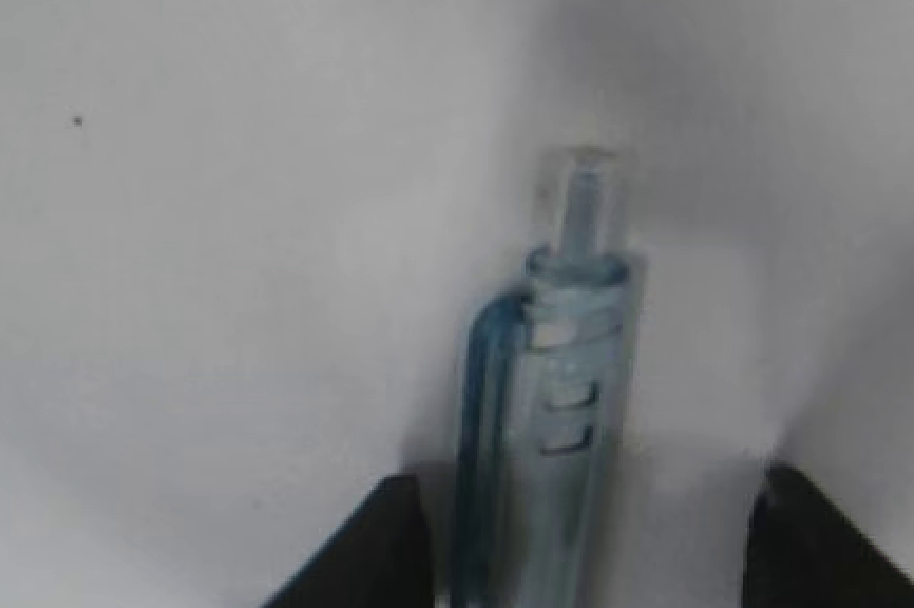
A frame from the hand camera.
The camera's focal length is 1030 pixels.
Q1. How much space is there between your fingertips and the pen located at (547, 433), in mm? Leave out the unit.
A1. 19

